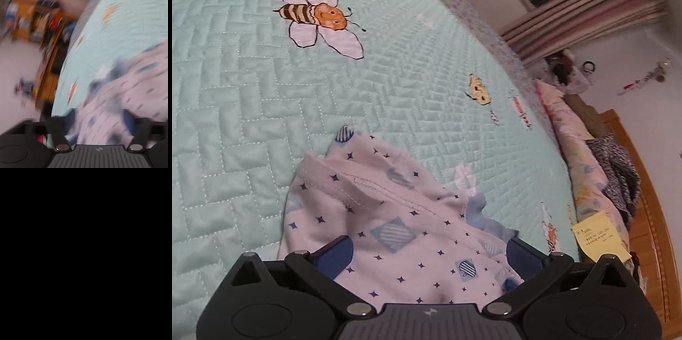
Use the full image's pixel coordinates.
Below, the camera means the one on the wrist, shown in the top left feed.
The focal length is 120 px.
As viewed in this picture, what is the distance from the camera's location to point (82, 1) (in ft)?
6.500

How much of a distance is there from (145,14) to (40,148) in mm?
245

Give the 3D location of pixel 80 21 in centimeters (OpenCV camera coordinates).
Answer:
(-6.3, -77.2, 142.4)

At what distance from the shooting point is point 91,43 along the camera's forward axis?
19.45 inches

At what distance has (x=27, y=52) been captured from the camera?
2.577m

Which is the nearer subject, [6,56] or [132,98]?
[132,98]

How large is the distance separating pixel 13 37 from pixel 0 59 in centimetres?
67.0

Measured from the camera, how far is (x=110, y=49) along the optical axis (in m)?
0.297

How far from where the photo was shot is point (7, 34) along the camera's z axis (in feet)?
8.297

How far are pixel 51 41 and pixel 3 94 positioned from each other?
1.429 meters

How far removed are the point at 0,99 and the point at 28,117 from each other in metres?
0.626

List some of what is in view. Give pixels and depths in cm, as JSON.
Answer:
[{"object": "wooden shelf", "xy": [32, 20], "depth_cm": 220.7}, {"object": "bedspread", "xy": [133, 5], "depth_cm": 23.7}]

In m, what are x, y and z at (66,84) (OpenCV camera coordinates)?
(-0.111, 0.006, 0.782)

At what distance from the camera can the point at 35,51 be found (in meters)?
2.655

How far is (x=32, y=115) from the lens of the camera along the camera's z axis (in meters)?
2.028

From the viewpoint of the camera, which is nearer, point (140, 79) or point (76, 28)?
point (140, 79)

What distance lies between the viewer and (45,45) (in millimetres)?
2677

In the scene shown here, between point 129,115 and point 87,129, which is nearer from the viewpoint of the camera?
point 129,115
